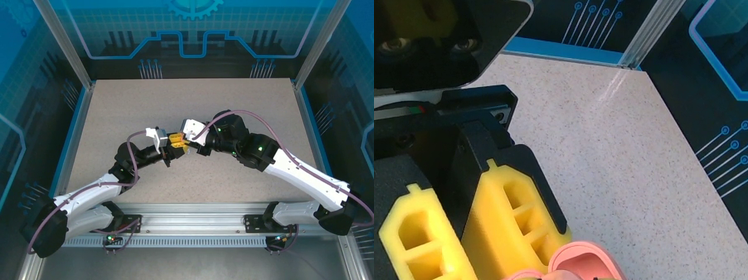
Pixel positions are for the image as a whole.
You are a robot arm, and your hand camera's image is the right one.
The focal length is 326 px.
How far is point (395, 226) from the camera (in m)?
0.091
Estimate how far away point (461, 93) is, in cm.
13.5
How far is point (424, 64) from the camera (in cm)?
8.3
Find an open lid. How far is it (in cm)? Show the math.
Location: (586, 263)
Endpoints: (555, 251), (623, 277)
Size in pixels = √((623 - 555)² + (277 - 251)²) = 73 px
Real size ≈ 2.2 cm
Distance from the camera = focal length × real size / size in pixels = 326 × 2.2 / 73 = 9.8 cm
